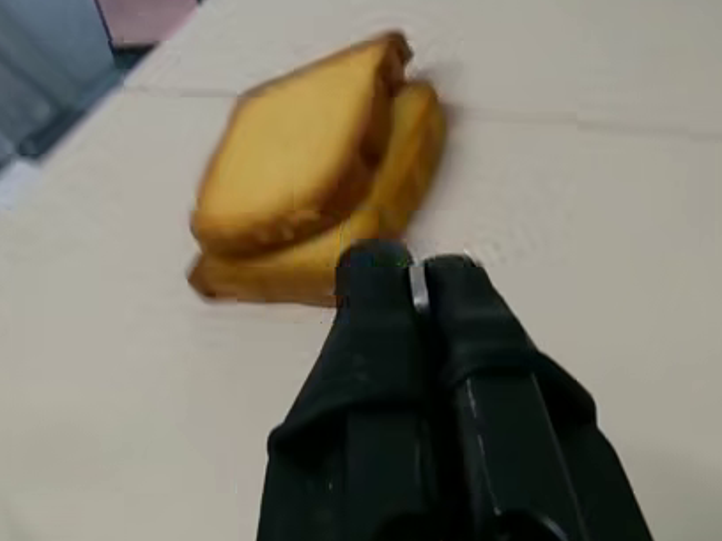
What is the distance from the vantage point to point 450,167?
0.329 meters

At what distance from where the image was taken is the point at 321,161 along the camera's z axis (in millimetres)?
311

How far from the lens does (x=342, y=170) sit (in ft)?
0.997

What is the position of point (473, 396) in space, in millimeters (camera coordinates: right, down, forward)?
(10, 12, 66)

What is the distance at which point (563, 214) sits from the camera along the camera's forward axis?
0.273 meters

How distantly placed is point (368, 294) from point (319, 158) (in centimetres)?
23.6

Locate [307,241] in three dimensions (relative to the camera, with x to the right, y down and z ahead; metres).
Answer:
(-0.023, -0.013, 0.303)

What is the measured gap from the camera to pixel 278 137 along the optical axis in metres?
0.343

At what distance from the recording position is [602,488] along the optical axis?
0.205 ft

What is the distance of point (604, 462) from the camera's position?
0.215ft

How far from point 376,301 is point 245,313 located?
25.3 centimetres

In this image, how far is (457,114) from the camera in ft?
1.163

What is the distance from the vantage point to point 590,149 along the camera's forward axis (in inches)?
11.45

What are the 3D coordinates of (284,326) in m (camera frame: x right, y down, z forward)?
(-0.034, 0.025, 0.310)

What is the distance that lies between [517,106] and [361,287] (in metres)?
0.272

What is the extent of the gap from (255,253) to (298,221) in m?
0.029
